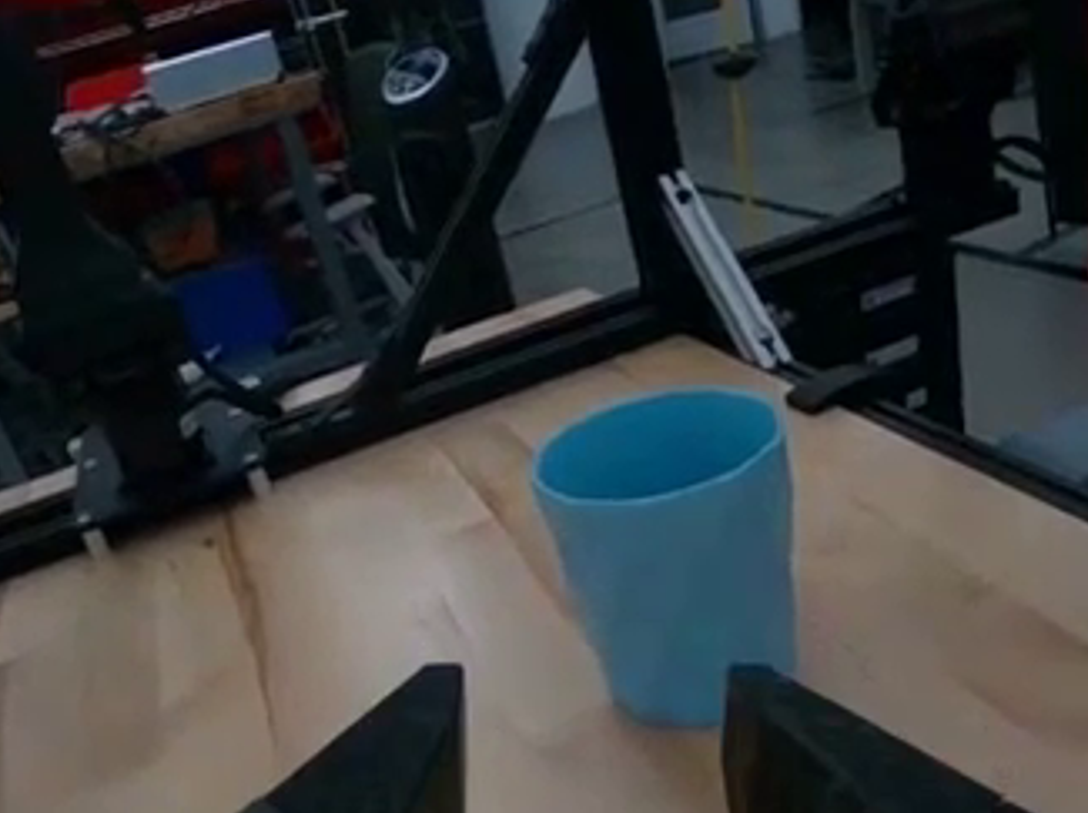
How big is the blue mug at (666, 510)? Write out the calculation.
Real size ~ 12.3 cm
Opposite edges: (649, 395), (698, 722)
Apparent size = sqrt((698 - 649)**2 + (722 - 395)**2) = 331 px
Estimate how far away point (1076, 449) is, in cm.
49.0
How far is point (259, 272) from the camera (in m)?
3.046
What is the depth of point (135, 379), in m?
0.667
